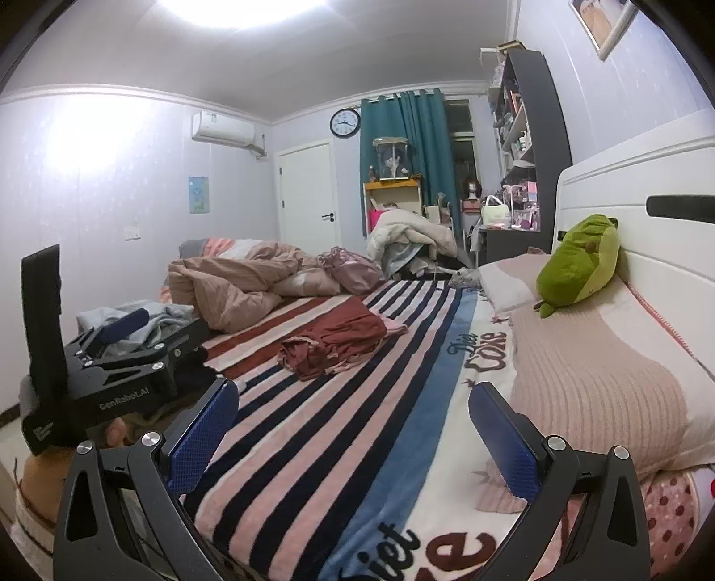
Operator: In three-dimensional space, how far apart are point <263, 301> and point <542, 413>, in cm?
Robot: Approx. 98.6 centimeters.
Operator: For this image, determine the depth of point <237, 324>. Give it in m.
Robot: Approx. 0.909 meters.
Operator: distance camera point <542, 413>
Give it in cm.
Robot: Approx. 29.7 centimeters.
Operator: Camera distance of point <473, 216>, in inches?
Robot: Approx. 111.9 inches.
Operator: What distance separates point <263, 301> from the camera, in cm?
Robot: Approx. 105.1 centimeters.
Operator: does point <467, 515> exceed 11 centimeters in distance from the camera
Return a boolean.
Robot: True
